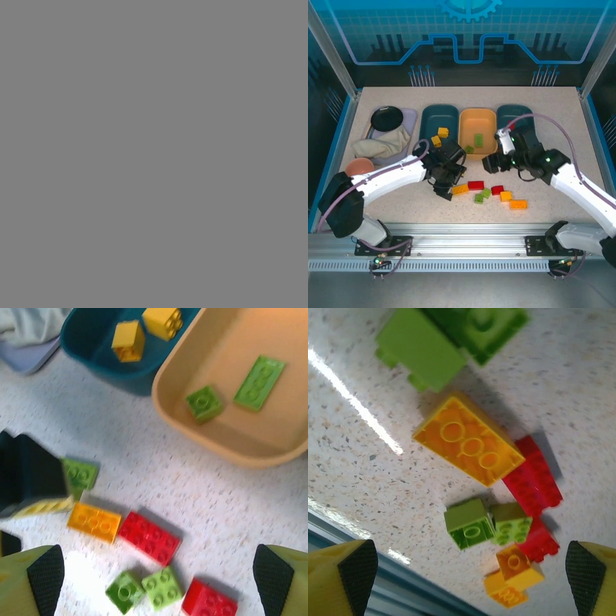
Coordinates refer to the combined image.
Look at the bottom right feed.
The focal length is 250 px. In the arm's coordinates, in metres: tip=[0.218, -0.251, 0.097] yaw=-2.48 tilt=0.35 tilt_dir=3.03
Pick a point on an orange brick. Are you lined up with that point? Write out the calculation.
Orange brick: at (467, 449)
Going straight down, the gripper lands at: (443, 452)
Gap right in the picture ≈ 0.014 m
Gap up in the picture ≈ -0.002 m
Picture right, in the arm's axes = (cos(yaw), sin(yaw)) = (cos(-2.48), sin(-2.48)) = (-0.789, -0.614)
Picture up, in the arm's axes = (-sin(yaw), cos(yaw)) = (0.614, -0.789)
Move = gap right × picture right + gap up × picture up = 0.014 × (-0.789, -0.614) + (-0.002) × (0.614, -0.789) = (-0.012, -0.007) m
Goal = tip + move = (0.218, -0.251) + (-0.012, -0.007) = (0.206, -0.258) m
Distance to move = √((-0.012)² + (-0.007)²) = 0.014 m
Lined up (within 0.02 m)? 0.014 < 0.02, so yes
